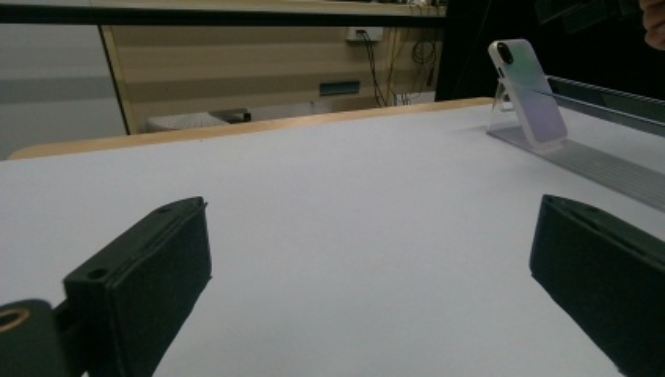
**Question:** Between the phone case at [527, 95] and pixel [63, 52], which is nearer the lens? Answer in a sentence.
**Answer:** The phone case at [527, 95] sits closer.

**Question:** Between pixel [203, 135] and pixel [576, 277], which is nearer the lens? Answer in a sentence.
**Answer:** Pixel [576, 277] sits closer.

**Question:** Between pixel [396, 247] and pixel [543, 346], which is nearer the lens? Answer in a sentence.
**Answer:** Pixel [543, 346] sits closer.

